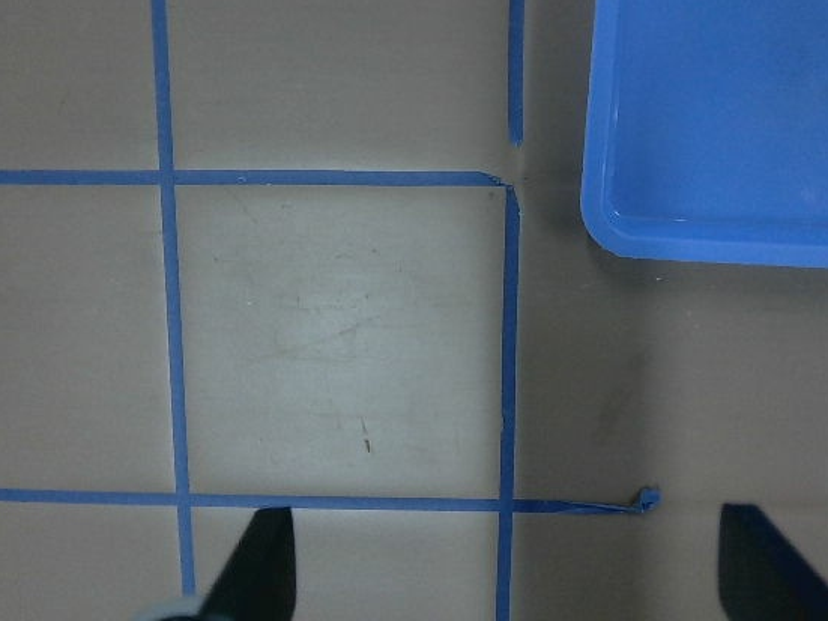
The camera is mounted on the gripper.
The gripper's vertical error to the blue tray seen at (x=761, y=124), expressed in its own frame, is 4.5in up.
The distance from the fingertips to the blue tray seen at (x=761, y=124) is 15.5in.
